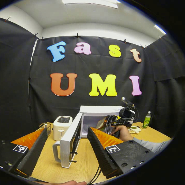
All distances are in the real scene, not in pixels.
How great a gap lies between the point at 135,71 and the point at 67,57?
3.228 feet

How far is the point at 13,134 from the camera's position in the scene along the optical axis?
467 mm

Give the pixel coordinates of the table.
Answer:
(83, 164)

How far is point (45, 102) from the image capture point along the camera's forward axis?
0.837 meters

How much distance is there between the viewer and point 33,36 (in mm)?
712

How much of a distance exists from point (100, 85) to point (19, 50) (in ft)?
3.692

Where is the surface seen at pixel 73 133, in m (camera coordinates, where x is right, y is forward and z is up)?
(-0.055, 0.243, -0.158)

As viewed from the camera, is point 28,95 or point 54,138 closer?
point 54,138

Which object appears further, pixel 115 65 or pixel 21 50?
pixel 115 65

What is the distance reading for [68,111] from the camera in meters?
0.897

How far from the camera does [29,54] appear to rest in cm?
72.1

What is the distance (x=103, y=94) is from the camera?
3.246 feet

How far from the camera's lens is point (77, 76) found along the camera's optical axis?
37.82 inches

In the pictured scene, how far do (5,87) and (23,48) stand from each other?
24.16 inches

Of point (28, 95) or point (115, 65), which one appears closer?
point (28, 95)

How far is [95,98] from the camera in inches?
38.43

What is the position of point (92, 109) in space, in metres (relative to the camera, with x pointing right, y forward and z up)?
(0.005, 0.631, -0.152)

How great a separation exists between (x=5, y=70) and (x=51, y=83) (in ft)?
1.929
